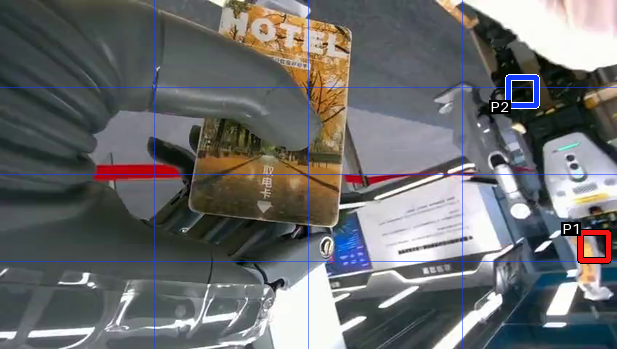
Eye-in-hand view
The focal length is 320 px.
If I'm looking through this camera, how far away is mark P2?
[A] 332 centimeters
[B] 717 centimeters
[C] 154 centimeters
C
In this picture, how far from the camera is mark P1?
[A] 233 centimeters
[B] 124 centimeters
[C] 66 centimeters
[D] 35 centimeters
B
